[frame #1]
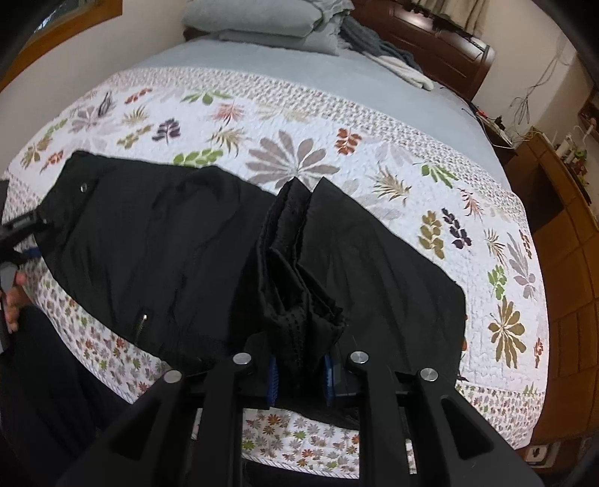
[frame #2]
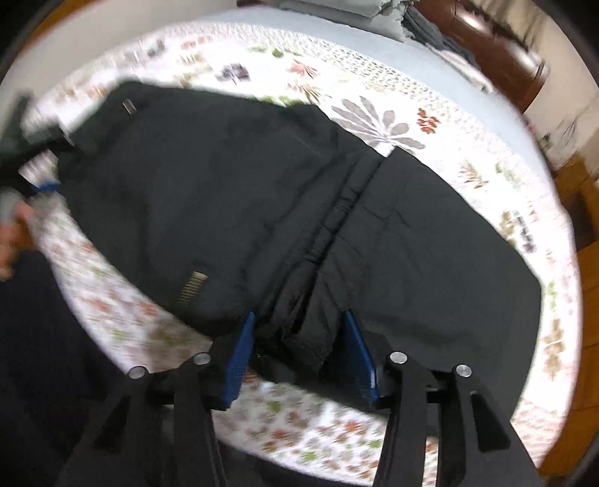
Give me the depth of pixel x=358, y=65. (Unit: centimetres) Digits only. 41.7
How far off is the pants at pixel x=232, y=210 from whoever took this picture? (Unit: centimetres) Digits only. 15.7
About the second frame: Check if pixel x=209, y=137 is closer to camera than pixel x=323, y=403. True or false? False
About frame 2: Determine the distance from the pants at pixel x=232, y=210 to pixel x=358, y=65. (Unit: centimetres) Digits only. 55.3
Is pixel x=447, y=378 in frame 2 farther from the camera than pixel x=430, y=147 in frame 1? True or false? False
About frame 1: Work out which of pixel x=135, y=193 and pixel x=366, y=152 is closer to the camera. pixel x=135, y=193
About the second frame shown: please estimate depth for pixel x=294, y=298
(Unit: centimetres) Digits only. 13.2
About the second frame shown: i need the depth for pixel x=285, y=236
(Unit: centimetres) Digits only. 15.2
